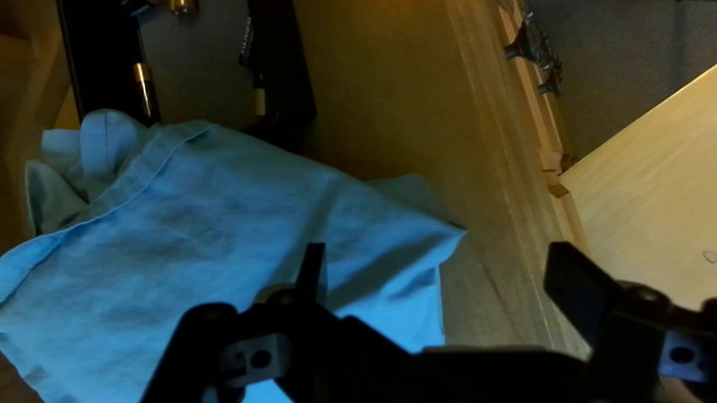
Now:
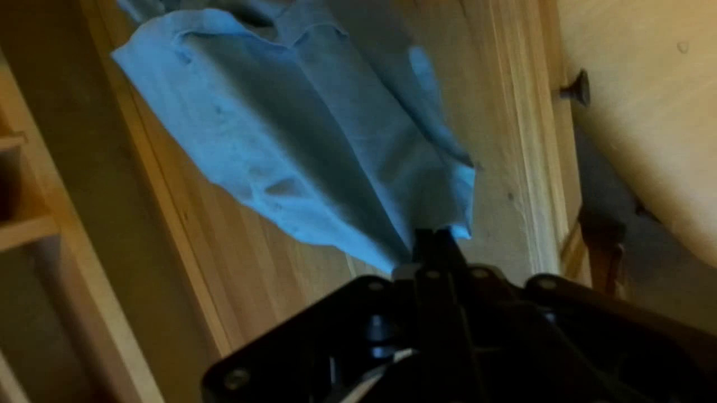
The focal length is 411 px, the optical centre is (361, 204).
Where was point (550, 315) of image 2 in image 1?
on the gripper
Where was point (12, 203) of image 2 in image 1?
out of view
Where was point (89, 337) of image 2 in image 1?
out of view
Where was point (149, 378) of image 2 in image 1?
out of view
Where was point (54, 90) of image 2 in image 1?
out of view
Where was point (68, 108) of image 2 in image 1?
out of view
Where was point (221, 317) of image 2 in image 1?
out of view
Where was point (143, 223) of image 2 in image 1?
out of view
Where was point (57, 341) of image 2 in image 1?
out of view
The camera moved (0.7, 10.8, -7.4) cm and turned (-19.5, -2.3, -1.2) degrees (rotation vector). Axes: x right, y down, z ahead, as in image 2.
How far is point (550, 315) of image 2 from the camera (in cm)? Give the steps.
In image 1: it moves with the camera, so can't triangulate
Estimated depth ≈ 11.3 cm
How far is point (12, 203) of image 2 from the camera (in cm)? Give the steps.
In image 1: out of view, so can't triangulate
Estimated depth ≈ 38.6 cm
